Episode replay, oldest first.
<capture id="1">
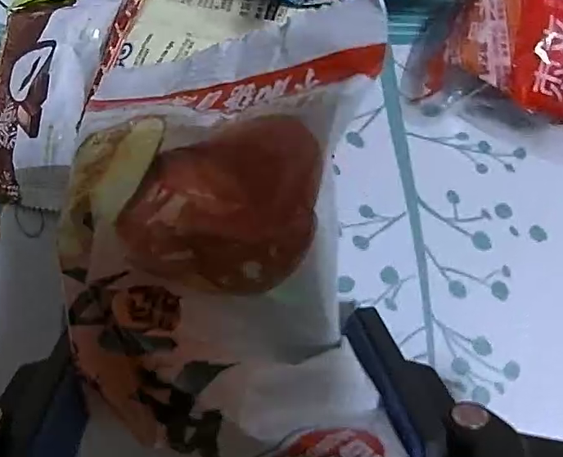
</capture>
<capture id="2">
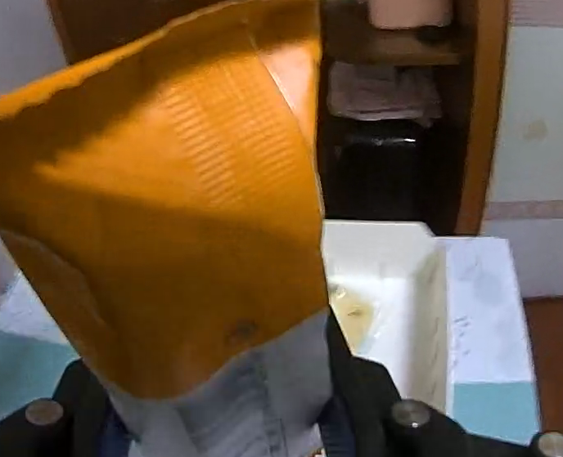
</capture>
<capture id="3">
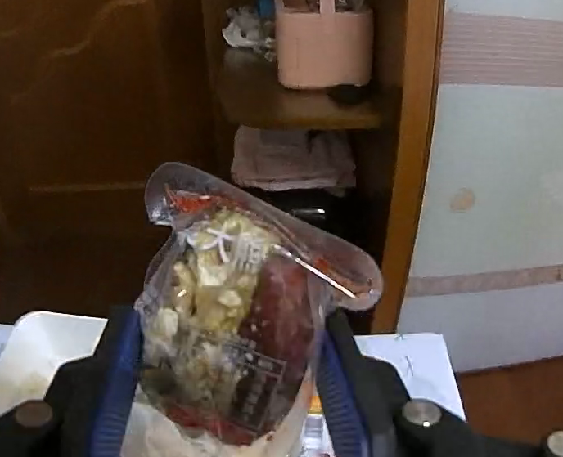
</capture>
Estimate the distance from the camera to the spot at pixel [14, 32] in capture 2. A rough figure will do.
I'd estimate 130 centimeters.
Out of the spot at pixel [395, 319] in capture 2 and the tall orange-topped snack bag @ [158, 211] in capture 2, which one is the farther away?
The spot at pixel [395, 319] in capture 2, by depth.
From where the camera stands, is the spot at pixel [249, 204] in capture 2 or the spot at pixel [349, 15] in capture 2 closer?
I'd say the spot at pixel [249, 204] in capture 2.
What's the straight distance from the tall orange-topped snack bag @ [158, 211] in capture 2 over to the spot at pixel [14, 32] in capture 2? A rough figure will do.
It comes to 159 centimeters.
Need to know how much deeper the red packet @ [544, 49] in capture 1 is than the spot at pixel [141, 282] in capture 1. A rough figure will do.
Something like 4 centimeters.
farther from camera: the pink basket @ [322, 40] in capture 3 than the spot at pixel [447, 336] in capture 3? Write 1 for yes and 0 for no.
0
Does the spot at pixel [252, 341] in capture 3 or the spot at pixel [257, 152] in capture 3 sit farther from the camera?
The farther one is the spot at pixel [257, 152] in capture 3.
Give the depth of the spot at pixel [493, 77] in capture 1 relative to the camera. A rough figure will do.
It's 12 centimeters away.
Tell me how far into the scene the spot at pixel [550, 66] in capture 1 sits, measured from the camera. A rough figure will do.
About 12 centimeters from the camera.
